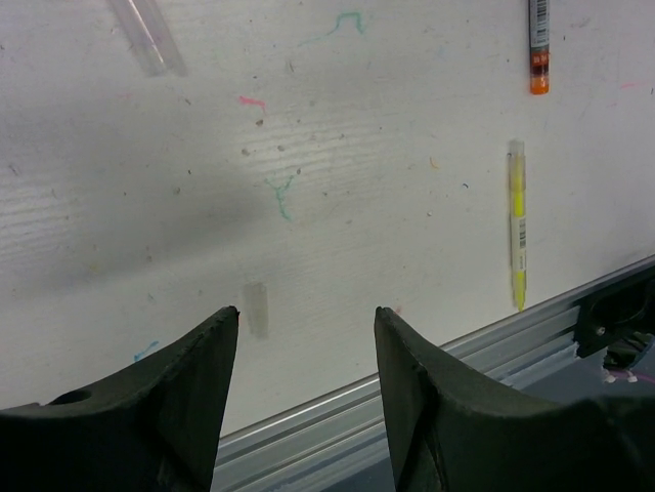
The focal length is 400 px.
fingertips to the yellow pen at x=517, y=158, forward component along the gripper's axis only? 14.1cm
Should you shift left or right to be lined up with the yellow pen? Right
